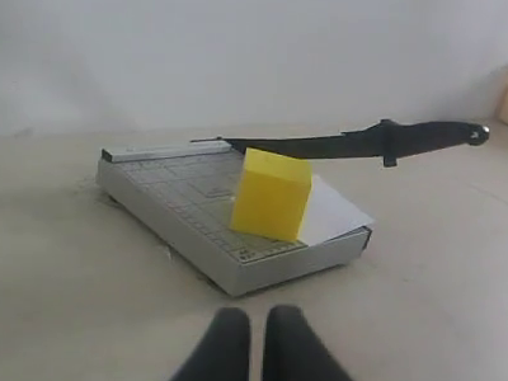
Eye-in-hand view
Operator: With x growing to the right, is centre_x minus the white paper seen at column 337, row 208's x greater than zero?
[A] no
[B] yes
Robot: A
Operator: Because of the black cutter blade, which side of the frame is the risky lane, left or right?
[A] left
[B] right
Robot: B
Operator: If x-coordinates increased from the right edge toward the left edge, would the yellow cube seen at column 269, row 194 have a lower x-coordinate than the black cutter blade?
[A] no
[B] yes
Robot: A
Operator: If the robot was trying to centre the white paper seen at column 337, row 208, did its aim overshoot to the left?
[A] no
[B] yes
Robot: B
